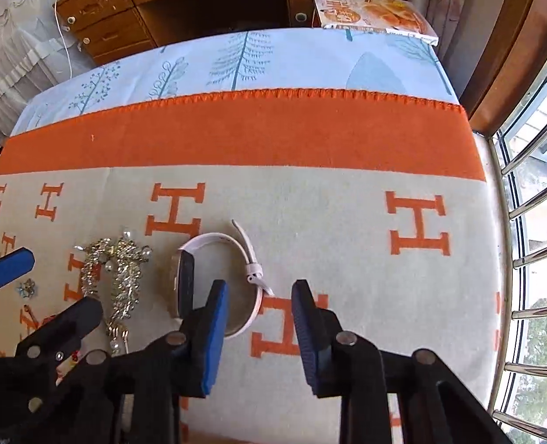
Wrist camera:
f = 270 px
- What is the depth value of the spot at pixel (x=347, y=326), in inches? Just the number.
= 5.9
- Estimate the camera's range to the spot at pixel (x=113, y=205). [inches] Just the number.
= 7.8
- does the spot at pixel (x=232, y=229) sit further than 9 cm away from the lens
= Yep
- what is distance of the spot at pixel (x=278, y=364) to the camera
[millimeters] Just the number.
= 148
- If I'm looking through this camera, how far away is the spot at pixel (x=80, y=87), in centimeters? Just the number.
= 27.8
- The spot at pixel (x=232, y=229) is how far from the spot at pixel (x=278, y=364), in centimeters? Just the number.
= 9.4
